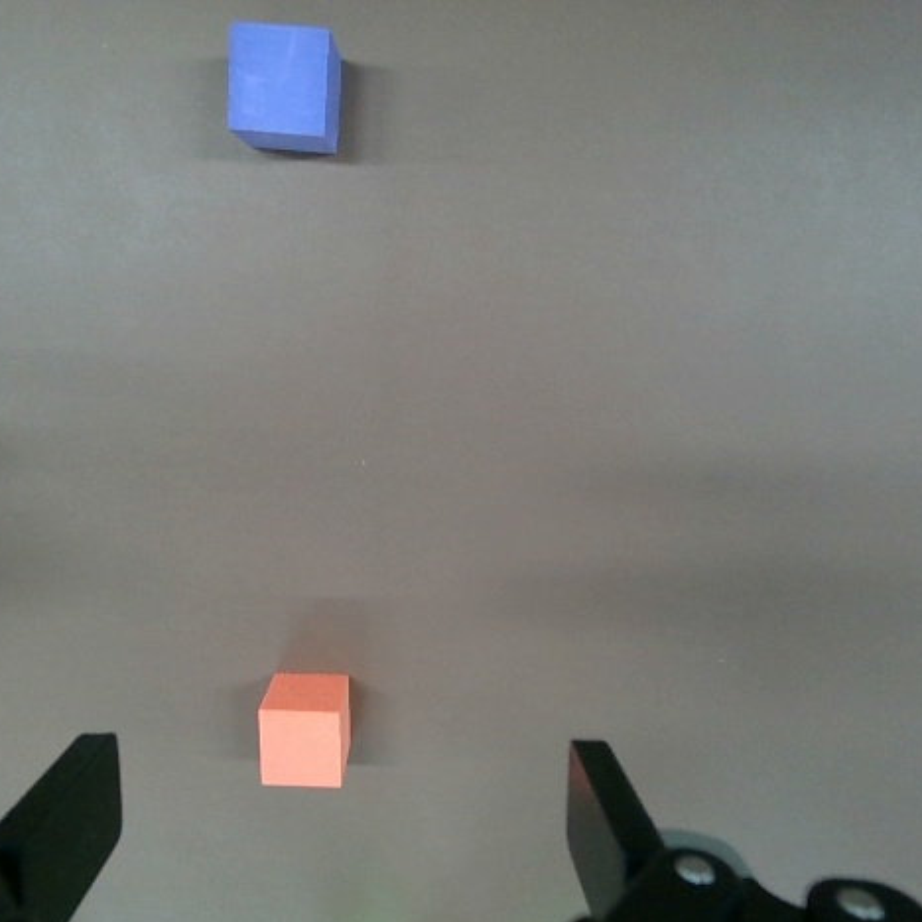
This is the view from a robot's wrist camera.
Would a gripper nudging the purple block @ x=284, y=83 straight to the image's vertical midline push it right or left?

Right.

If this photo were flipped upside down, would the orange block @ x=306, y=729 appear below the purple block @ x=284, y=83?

No.

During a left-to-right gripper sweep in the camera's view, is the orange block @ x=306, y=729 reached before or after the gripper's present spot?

Before.

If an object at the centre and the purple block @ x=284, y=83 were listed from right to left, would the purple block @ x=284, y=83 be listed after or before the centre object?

After.

